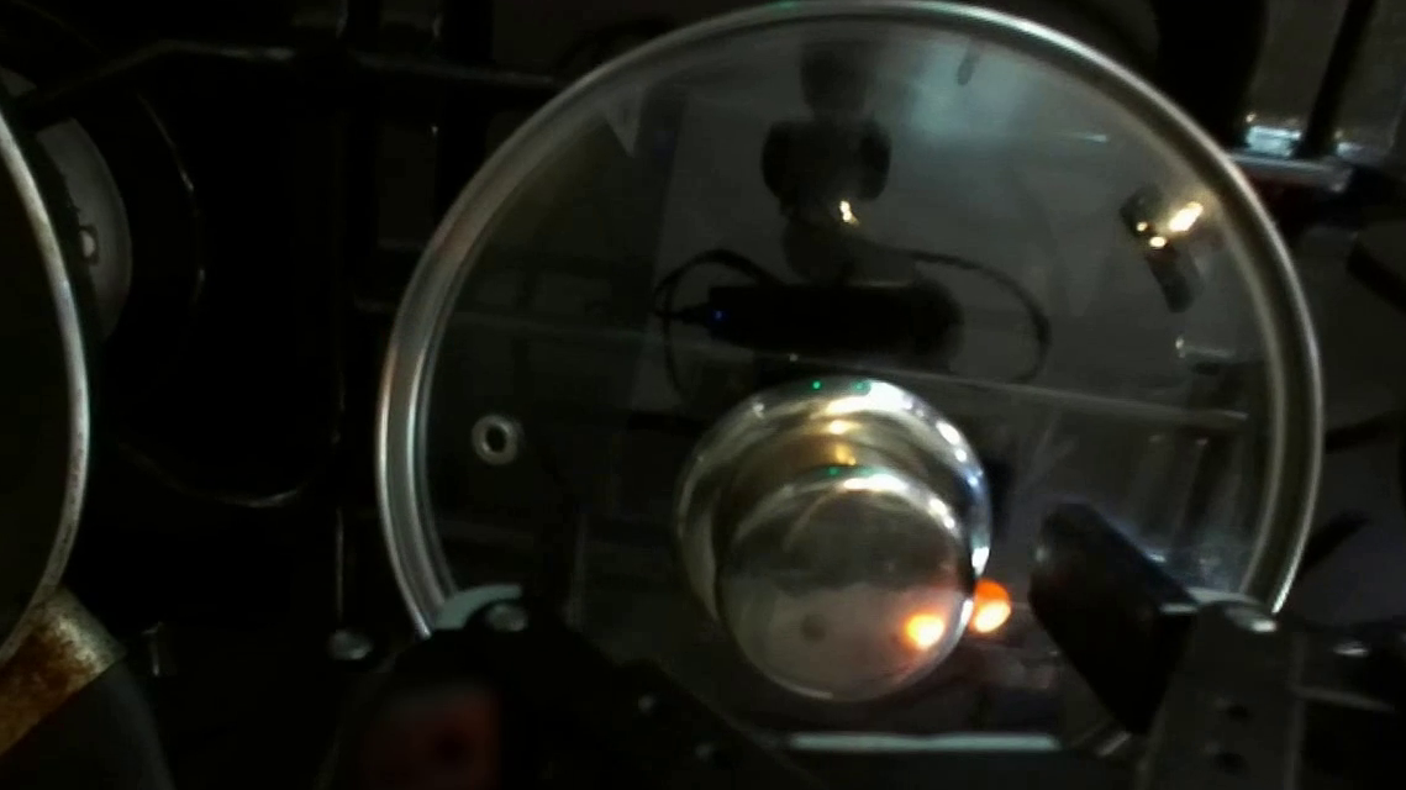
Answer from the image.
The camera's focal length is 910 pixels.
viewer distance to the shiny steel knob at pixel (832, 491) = 155 mm.
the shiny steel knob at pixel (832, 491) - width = 59 mm.
